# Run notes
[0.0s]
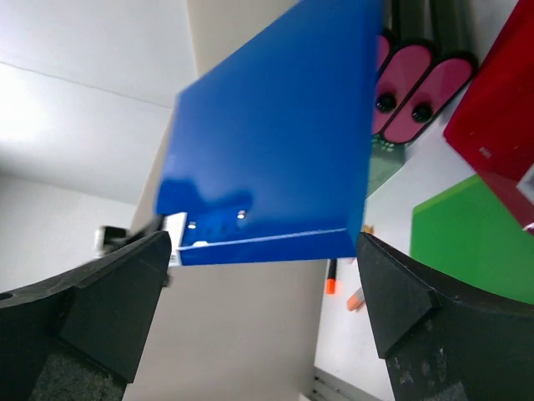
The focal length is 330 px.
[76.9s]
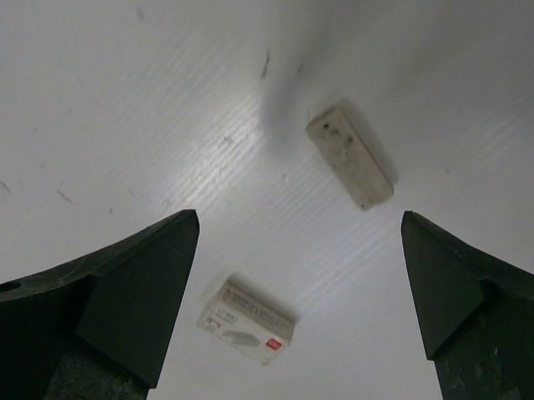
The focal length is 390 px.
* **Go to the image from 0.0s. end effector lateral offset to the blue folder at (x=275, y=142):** 6 mm right.
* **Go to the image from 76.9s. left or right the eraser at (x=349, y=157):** Right.
